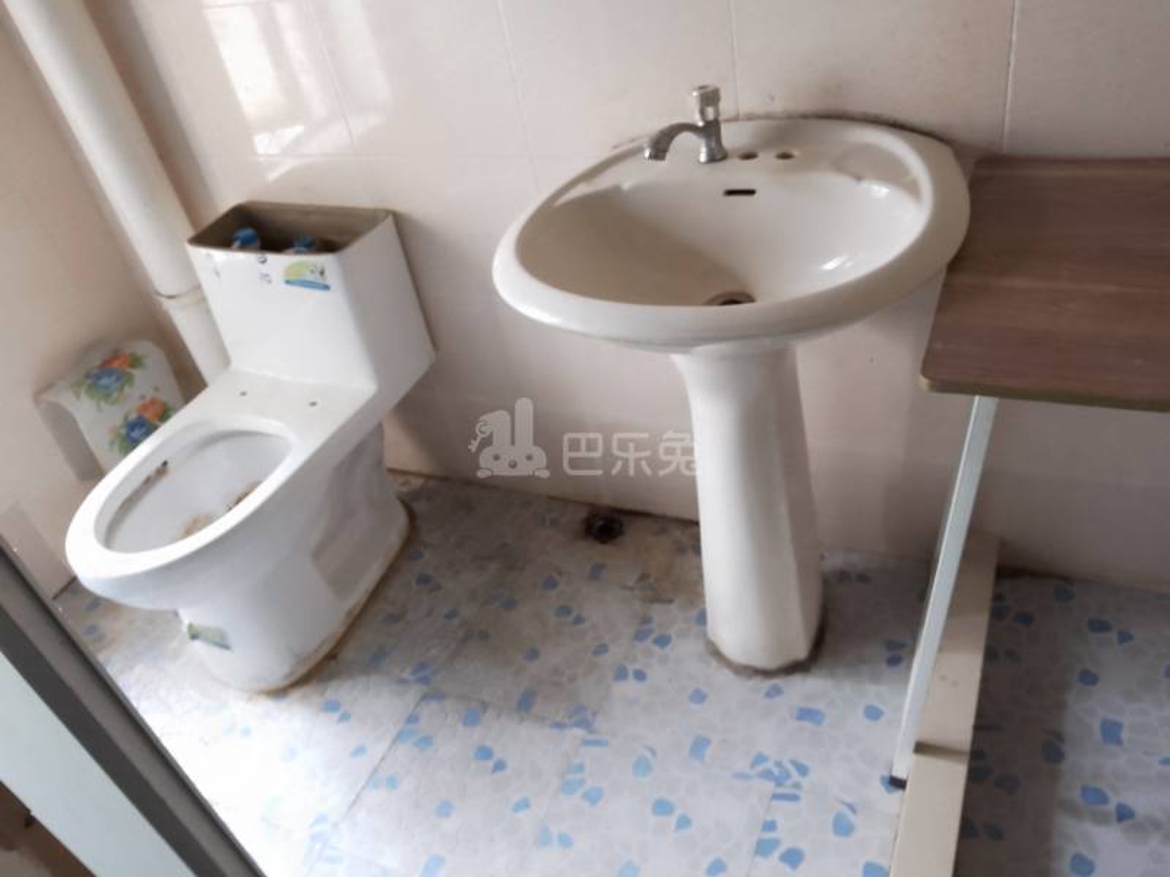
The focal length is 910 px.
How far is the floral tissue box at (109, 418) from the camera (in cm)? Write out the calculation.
Endpoints: (58, 444), (164, 353)
Physical size ≈ 30.2 cm
Size in pixels = √((164 − 58)² + (444 − 353)²) = 140 px
Distance from the camera = focal length × physical size / size in pixels = 910 × 30.2 / 140 = 196.3 cm
